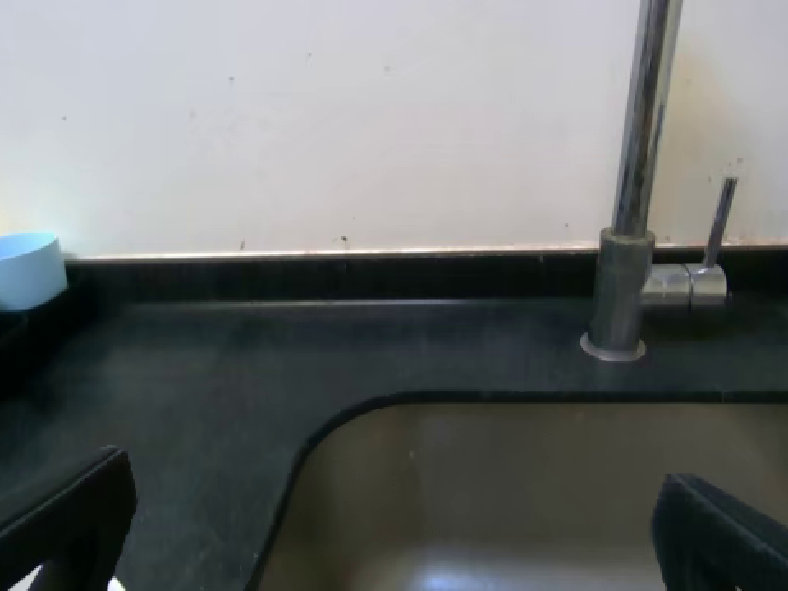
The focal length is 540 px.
What lateral offset separates the tap from the gripper's fingertips?
Answer: 0.162 meters right
What is the projected distance from the fingertips to the tap along the approach direction?
Answer: 0.295 meters
